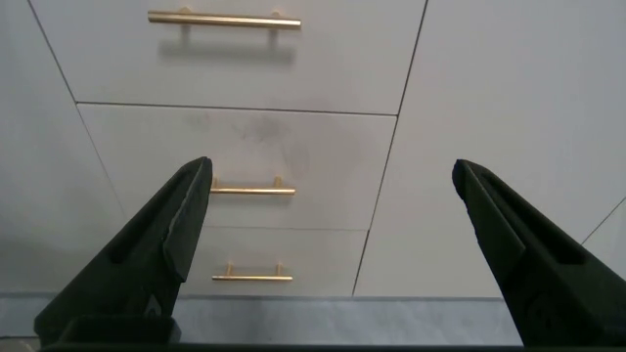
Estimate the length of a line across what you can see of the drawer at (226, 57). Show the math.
Physical size ≈ 38.5 cm
Endpoints: (56, 57), (411, 57)
Size in the image = 411 - 56 = 355 px
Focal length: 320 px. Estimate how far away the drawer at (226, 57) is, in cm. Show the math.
Depth = focal length × physical size / size in the image = 320 × 38.5 / 355 = 34.7 cm
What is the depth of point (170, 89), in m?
0.37
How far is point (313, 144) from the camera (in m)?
0.44
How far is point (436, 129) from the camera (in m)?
0.43
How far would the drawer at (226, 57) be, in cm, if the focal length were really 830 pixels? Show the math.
Depth = focal length × physical size / size in the image = 830 × 38.5 / 355 = 90.0 cm
